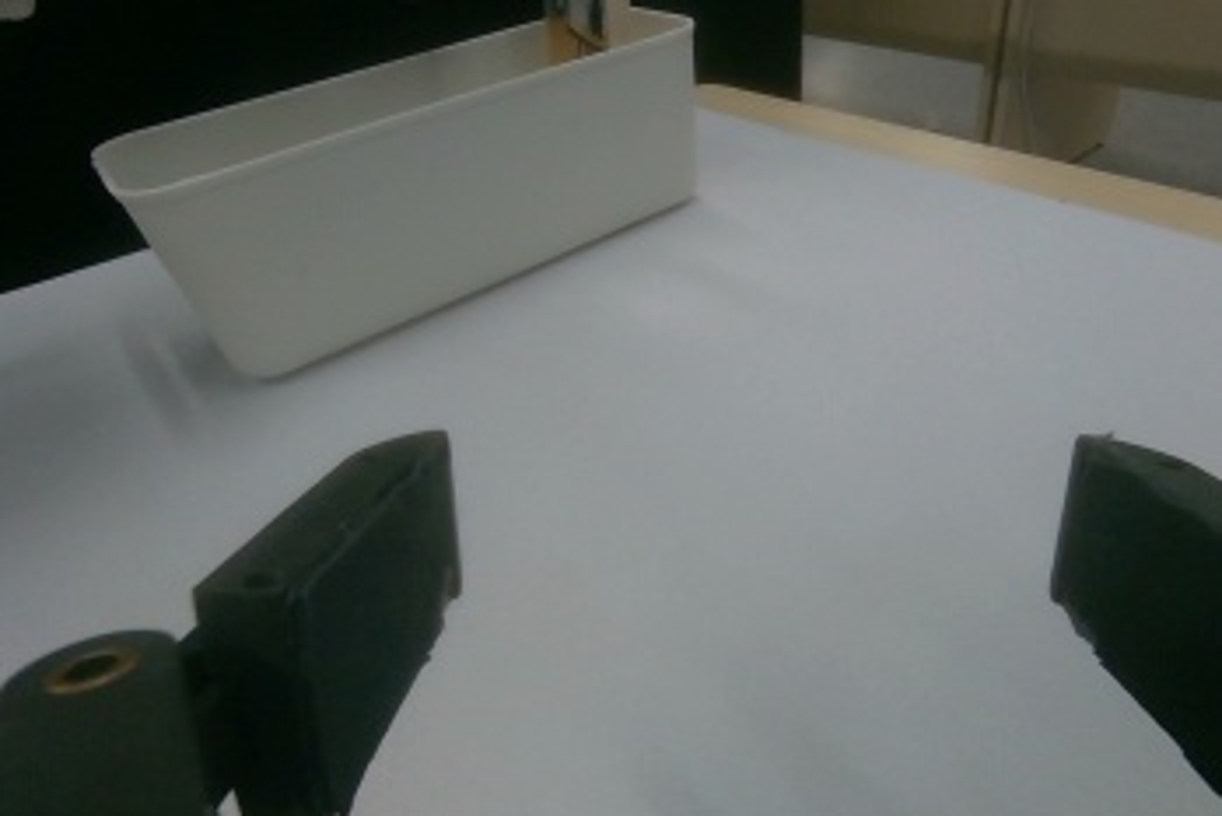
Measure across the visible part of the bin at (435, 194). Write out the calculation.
Physical span ~ 25.9 cm
Edge pixels: (167, 263), (694, 118)
Span in the image = sqrt((694 - 167)**2 + (263 - 118)**2) = 547 px
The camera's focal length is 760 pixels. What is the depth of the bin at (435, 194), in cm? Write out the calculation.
Distance from the camera = focal length * physical span / span in the image = 760 * 25.9 / 547 = 36.0 cm
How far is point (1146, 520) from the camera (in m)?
0.082
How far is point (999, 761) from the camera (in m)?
0.185
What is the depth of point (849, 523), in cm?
24.8
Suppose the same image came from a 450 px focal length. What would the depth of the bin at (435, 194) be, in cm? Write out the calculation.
Distance from the camera = focal length * physical span / span in the image = 450 * 25.9 / 547 = 21.3 cm
